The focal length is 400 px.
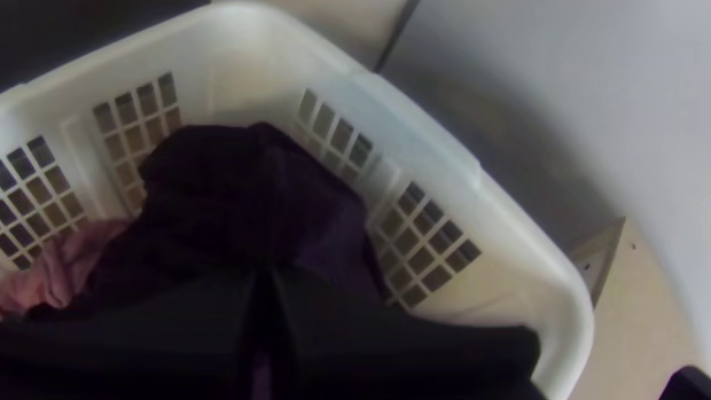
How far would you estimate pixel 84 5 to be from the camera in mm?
669

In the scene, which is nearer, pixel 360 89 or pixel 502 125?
pixel 360 89

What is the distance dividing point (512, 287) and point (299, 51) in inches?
10.58

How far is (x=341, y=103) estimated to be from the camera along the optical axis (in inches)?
13.09

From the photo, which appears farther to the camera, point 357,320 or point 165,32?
point 165,32

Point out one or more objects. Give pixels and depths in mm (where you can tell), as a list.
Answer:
- basket [484,187]: 289 mm
- dark cloth [232,193]

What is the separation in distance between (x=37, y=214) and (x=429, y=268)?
1.230 feet

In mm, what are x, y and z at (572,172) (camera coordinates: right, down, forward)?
(307, -30, 492)

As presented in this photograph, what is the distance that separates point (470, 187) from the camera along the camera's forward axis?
0.292 m

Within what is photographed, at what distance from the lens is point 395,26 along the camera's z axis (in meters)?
0.594

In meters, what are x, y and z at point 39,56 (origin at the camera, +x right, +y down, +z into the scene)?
(-0.724, -0.334, 0.662)

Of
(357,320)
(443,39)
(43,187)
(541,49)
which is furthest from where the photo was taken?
(443,39)

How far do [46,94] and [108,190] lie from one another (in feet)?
0.449

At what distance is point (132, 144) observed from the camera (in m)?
0.341

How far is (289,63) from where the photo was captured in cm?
34.6

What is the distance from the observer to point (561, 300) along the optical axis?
26.3cm

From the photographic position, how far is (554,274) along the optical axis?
0.269 metres

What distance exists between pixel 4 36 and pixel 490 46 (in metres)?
0.945
